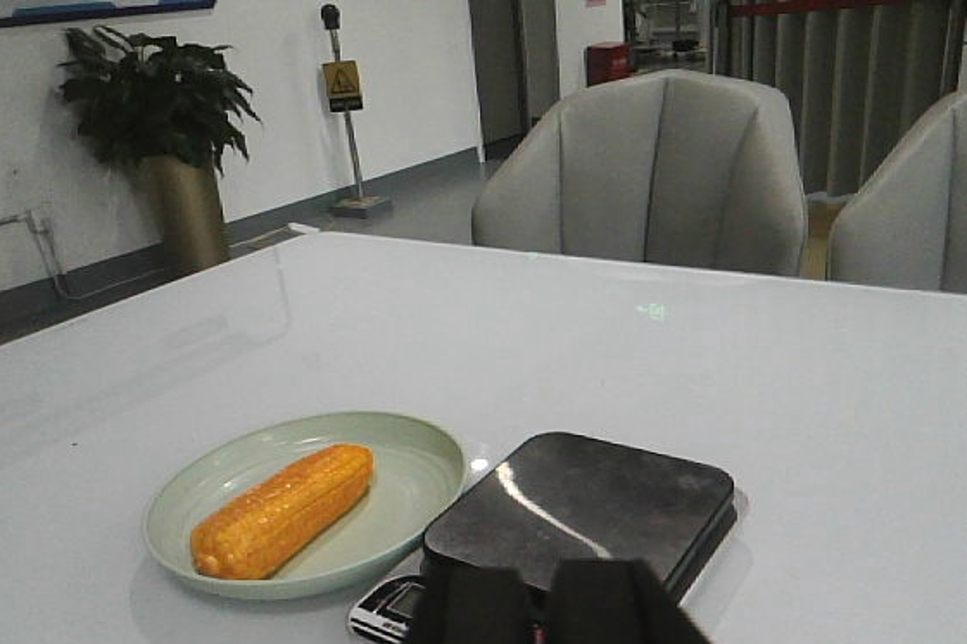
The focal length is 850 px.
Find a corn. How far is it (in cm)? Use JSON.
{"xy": [244, 542], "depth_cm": 46.3}
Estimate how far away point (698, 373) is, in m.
0.700
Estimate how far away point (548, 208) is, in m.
1.268
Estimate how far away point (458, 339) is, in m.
0.816
